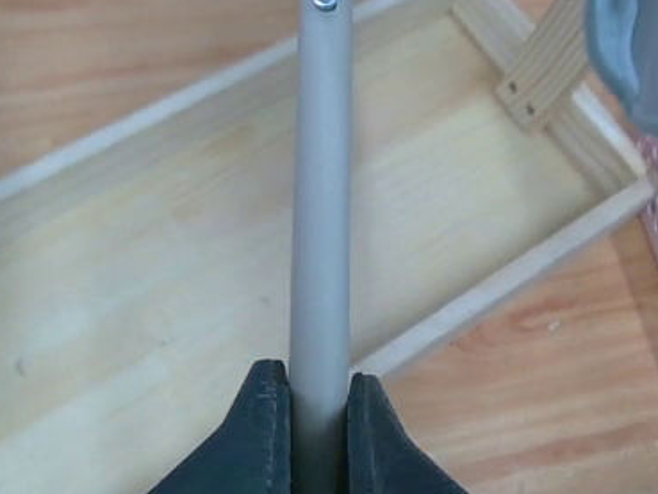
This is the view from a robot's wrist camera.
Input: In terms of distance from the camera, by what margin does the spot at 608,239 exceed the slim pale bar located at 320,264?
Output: about 449mm
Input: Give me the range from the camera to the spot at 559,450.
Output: about 509mm
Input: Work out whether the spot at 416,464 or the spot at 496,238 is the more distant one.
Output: the spot at 496,238
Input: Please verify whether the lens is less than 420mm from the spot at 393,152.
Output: no
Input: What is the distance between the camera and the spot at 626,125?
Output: about 608mm
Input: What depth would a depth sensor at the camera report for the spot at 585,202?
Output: about 580mm
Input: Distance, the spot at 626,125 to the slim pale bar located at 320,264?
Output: about 544mm
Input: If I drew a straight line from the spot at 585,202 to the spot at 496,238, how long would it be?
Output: about 79mm
